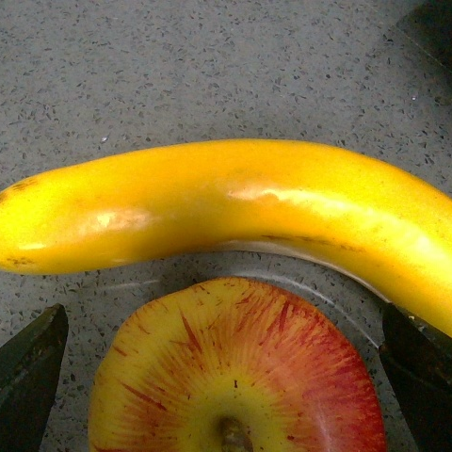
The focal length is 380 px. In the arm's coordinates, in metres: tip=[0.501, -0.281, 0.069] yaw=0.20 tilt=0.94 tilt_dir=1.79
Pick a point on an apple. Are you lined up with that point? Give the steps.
Apple: at (236, 378)
Going straight down, the gripper lands at: (217, 310)
Offset right in the picture: about 0.002 m
Offset up in the picture: about -0.018 m
Picture right, in the arm's axes = (cos(yaw), sin(yaw)) = (cos(0.20), sin(0.20)) = (0.980, 0.199)
Picture up, in the arm's axes = (-sin(yaw), cos(yaw)) = (-0.199, 0.980)
Move = offset right * picture right + offset up * picture up = 0.002 * (0.980, 0.199) + (-0.018) * (-0.199, 0.980) = (0.006, -0.017) m
Target = tip + move = (0.501, -0.281) + (0.006, -0.017) = (0.507, -0.298) m
Length of the move = sqrt(0.006^2 + (-0.017)^2) = 0.018 m
Lined up (within 0.02 m)? 0.018 < 0.02, so yes
